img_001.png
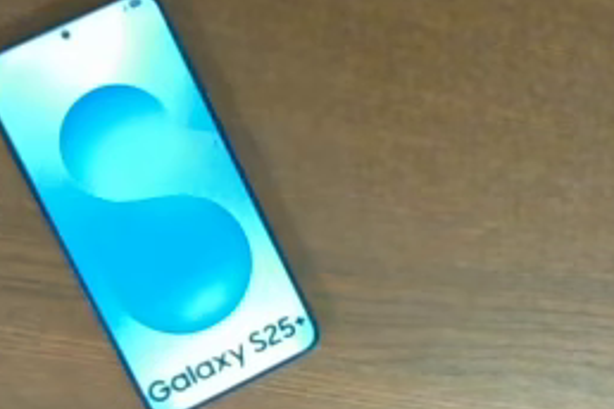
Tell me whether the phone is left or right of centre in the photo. Left
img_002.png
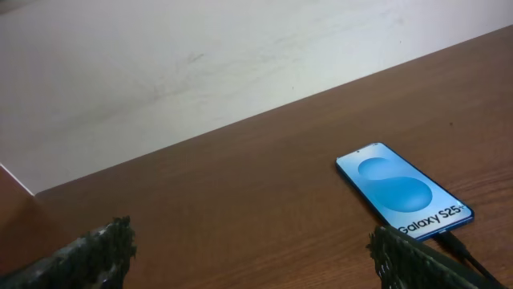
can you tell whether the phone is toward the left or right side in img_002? Right
